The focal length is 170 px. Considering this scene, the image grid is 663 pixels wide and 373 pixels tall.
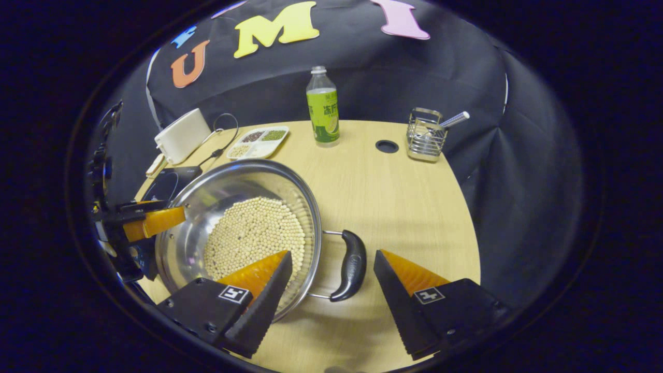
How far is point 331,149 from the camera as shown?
0.377m

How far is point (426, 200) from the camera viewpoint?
25.4cm

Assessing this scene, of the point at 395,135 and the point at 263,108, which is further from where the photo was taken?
the point at 263,108

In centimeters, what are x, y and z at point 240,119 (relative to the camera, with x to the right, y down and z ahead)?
(-42.3, -36.5, 61.0)

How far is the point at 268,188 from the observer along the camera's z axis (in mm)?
257

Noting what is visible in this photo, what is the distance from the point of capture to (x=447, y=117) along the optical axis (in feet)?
1.548

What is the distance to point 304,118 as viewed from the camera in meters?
0.609

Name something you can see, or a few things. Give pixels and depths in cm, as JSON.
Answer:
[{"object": "table", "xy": [393, 197], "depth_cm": 26.7}]

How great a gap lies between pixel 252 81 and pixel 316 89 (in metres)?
0.440

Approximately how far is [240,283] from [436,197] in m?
0.305

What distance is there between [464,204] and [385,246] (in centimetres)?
17.8

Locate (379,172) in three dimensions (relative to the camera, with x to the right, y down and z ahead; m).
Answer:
(0.089, -0.039, 0.310)

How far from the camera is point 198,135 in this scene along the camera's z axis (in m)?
0.471

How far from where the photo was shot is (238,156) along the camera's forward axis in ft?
1.231

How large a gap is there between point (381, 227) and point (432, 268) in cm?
10.4

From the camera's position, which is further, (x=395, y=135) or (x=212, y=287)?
(x=395, y=135)

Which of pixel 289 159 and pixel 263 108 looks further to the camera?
pixel 263 108

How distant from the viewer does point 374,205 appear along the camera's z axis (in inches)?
10.18
